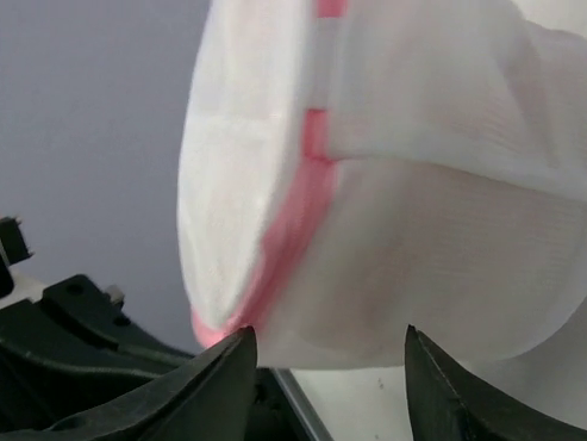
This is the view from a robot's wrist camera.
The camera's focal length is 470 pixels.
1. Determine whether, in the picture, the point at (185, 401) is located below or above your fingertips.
below
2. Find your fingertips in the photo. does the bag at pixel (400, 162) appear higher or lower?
higher
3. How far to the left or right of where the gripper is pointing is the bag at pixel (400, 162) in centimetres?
2.0 centimeters right
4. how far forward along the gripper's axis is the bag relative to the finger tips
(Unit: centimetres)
2.2 centimeters
